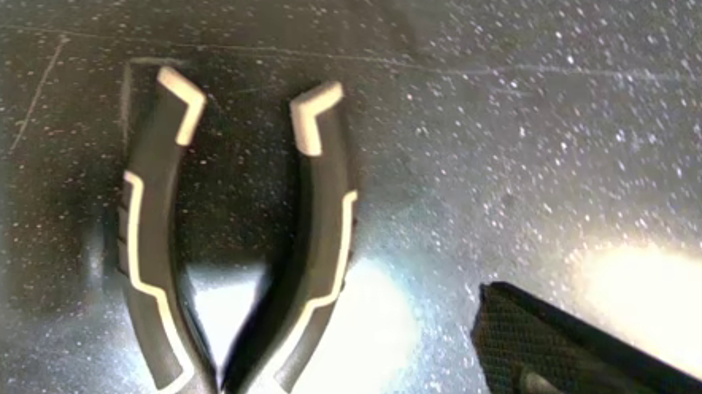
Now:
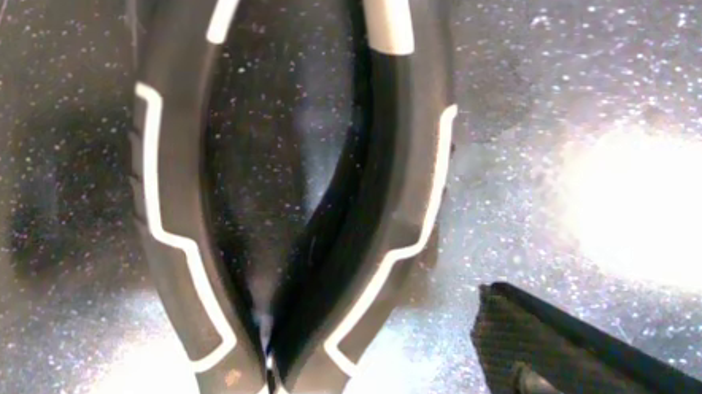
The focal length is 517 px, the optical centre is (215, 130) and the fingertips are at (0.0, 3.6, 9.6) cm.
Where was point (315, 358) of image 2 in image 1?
[255, 387]
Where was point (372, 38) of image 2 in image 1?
[297, 142]
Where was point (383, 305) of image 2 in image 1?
[308, 344]
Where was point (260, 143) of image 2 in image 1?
[217, 217]
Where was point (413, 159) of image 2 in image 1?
[324, 230]
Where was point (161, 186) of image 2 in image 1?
[139, 247]
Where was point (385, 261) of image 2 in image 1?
[306, 308]
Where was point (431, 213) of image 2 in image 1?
[340, 271]
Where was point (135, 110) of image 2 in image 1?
[123, 190]
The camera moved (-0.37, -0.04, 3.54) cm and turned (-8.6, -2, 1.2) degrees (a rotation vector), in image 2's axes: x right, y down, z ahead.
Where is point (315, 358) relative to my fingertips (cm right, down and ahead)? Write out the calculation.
Match in image 1: (255, 387)
Lens distortion: small
With the camera's turn undone = (255, 387) rotated by (8.6, 2, -1.2) degrees = (275, 296)
Disparity in y = 296 - 358 = -62 px
Pixels from centre = 296 - 130 = 166 px
Depth = (focal length × move down - pixels from centre × move ahead) / disparity = (517 × (-0.04) - 166 × 3.54) / (-62) = (-20.68 - 587.64) / (-62) = -608.32 / (-62) = 9.8 cm
Right of the camera = (x - centre x) × depth / focal length = (315 - 215) × 9.8 / 517 = 1.9 cm
Down from the camera = (y - centre y) × depth / focal length = (358 - 130) × 9.8 / 517 = 4.3 cm
From the fingertips = (right, down, depth) - fingertips = (1.9, 4.3, 9.8) - (0.0, 3.6, 9.6) = (1.9, 0.7, 0.2) cm
Would closing now pinch that exact spot? yes
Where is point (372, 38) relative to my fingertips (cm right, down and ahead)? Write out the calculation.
Match in image 1: (297, 142)
Lens distortion: small
With the camera's turn undone = (297, 142) rotated by (8.6, 2, -1.2) degrees = (316, 62)
Disparity in x = 316 - 372 = -56 px
Pixels from centre = 316 - 215 = 101 px
Depth = (focal length × move right - pixels from centre × move ahead) / disparity = (517 × (-0.37) - 101 × 3.54) / (-56) = (-191.29 - 357.54) / (-56) = -548.83 / (-56) = 9.8 cm
Right of the camera = (x - centre x) × depth / focal length = (372 - 215) × 9.8 / 517 = 3.0 cm
Down from the camera = (y - centre y) × depth / focal length = (38 - 130) × 9.8 / 517 = -1.7 cm
From the fingertips = (right, down, depth) - fingertips = (3.0, -1.7, 9.8) - (0.0, 3.6, 9.6) = (3.0, -5.3, 0.2) cm
Would closing now pinch that exact spot? no
